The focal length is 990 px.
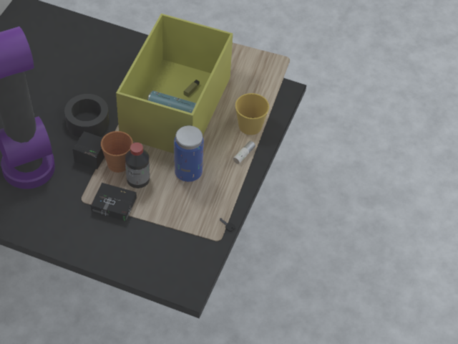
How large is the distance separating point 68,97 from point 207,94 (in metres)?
0.405

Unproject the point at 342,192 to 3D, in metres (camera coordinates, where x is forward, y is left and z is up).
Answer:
(3.324, -0.382, -0.069)

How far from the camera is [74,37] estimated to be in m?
2.765

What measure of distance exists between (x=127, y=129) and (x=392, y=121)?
1317 millimetres

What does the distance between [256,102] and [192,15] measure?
1.322 metres

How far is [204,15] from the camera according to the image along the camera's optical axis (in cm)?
380.9

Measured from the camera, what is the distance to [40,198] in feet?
7.963

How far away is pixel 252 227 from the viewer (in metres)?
3.222

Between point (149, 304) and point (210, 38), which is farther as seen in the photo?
point (149, 304)

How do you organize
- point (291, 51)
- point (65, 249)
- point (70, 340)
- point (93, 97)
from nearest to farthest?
point (65, 249)
point (93, 97)
point (70, 340)
point (291, 51)

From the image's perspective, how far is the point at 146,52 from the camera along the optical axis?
254.7 cm

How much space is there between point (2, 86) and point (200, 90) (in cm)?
61.2

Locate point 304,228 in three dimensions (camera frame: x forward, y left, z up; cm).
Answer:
(322.8, -24.7, -18.6)

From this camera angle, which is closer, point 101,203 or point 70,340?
point 101,203

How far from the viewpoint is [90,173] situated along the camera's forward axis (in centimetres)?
248.2

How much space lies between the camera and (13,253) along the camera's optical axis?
3.123m

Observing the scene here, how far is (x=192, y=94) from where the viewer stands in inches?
104.29
